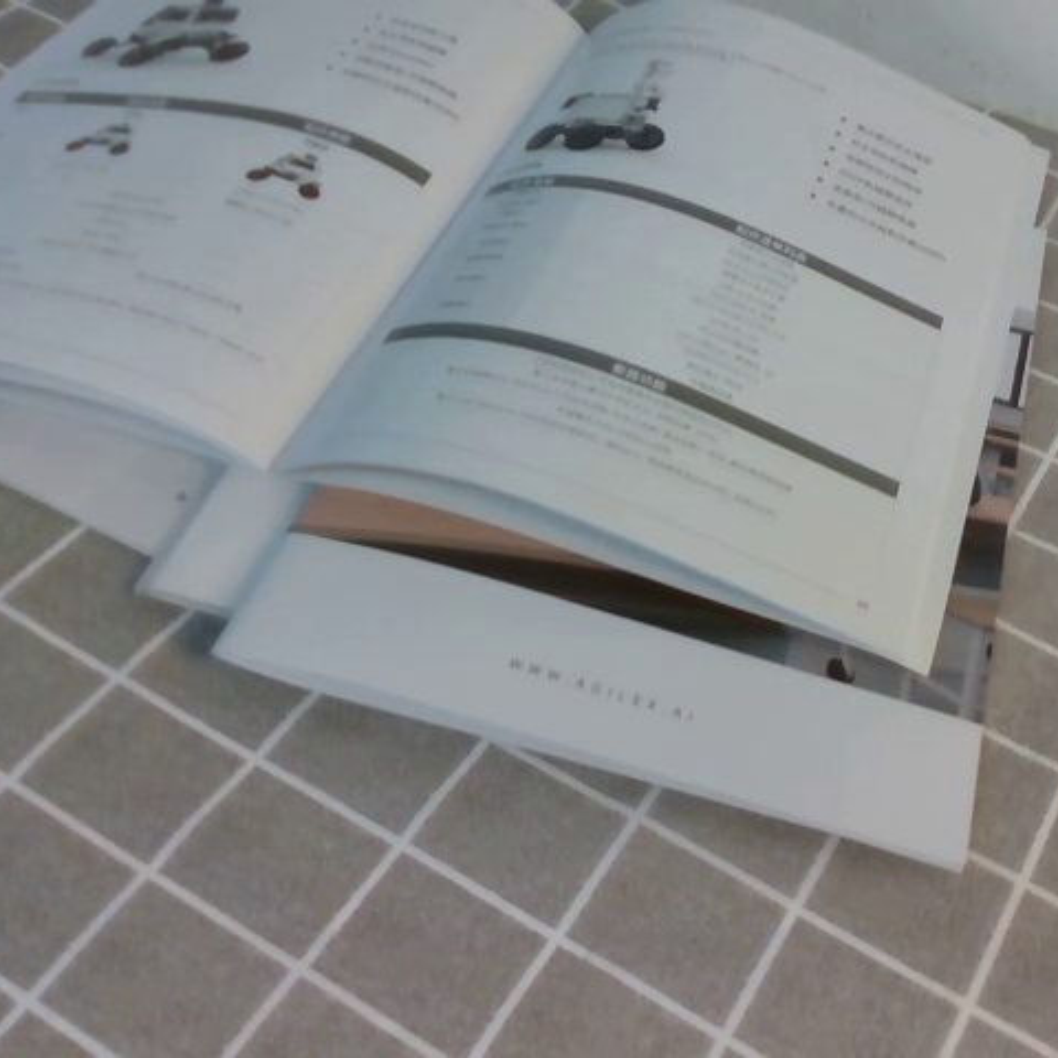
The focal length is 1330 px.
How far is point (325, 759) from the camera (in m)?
0.366
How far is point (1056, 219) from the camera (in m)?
0.557
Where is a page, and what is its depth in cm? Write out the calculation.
Position in the image: (704, 325)
Edges: (466, 224), (992, 389)
Span in pixels = √((992 − 466)² + (389 − 224)²) = 551 px
Actual span ≈ 19.7 cm
Depth = focal length × actual span / span in pixels = 1330 × 19.7 / 551 = 47.6 cm
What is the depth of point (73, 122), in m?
0.515
